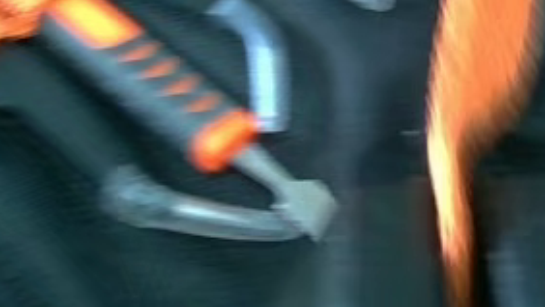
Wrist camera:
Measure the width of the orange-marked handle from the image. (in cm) 1.1
